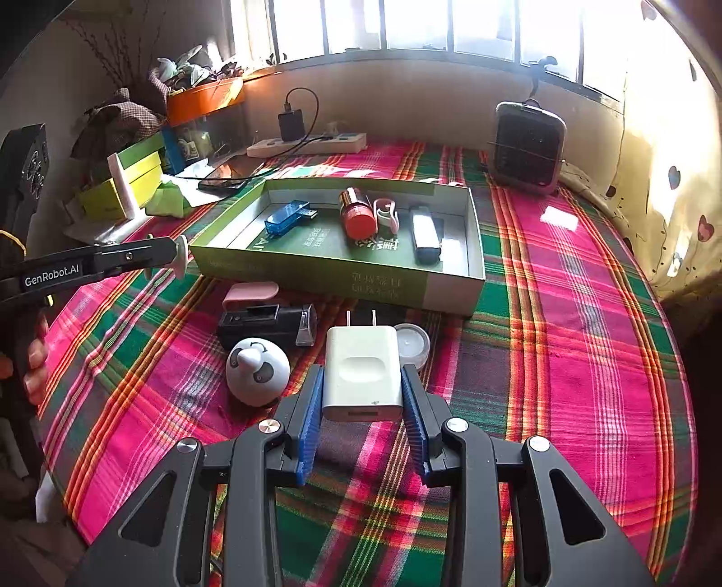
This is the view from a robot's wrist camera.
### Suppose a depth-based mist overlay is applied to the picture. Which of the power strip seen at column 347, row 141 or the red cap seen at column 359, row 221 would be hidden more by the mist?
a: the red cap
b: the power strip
b

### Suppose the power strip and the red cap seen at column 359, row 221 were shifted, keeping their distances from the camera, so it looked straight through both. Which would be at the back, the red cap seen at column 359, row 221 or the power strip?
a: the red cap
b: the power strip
b

